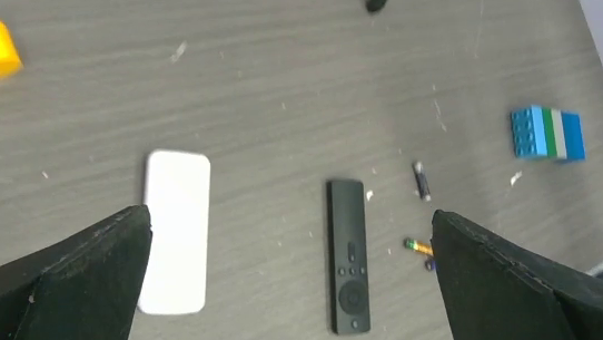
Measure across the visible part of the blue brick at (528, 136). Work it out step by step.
Actual size ≈ 6.6 cm
Opposite edges: (525, 108), (532, 158)
Size in the image = √((532 - 525)² + (158 - 108)²) = 50 px
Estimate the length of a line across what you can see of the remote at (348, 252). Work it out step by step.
Actual size ≈ 15.0 cm
Opposite edges: (346, 179), (351, 334)
Size in the image = √((351 - 346)² + (334 - 179)²) = 155 px
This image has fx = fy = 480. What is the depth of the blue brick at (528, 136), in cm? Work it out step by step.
Depth = focal length · actual size / size in the image = 480 · 6.6 / 50 = 63.4 cm
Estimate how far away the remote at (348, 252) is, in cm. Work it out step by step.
Depth = focal length · actual size / size in the image = 480 · 15.0 / 155 = 46.5 cm
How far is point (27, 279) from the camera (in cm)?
8.5
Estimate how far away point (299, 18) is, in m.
0.521
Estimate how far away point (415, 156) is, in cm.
55.4
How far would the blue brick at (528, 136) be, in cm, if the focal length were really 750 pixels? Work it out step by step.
Depth = focal length · actual size / size in the image = 750 · 6.6 / 50 = 99.0 cm
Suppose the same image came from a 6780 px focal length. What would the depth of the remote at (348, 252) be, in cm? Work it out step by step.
Depth = focal length · actual size / size in the image = 6780 · 15.0 / 155 = 656.1 cm
